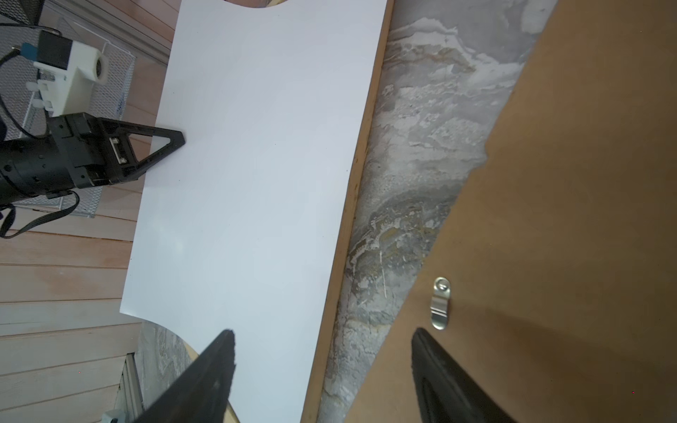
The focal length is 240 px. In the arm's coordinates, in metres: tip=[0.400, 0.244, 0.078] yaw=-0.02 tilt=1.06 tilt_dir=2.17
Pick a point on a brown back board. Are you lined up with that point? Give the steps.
Brown back board: at (568, 183)
Where the gripper would land if lowered vertically: (396, 326)
Gap right in the image ≈ 0.084 m
Gap up in the image ≈ 0.057 m
Image right, in the arm's axes = (cos(yaw), sin(yaw)) = (cos(-0.02), sin(-0.02)) = (1.000, -0.020)
Image up, in the arm's axes = (-sin(yaw), cos(yaw)) = (0.020, 1.000)
Move = gap right · image right + gap up · image up = 0.084 · (1.000, -0.020) + 0.057 · (0.020, 1.000) = (0.085, 0.055) m
New position = tip + move = (0.400, 0.244) + (0.085, 0.055) = (0.485, 0.299) m
Distance to move = √(0.085² + 0.055²) = 0.101 m
Lined up (within 0.02 m)? 0.101 ≥ 0.02, so no
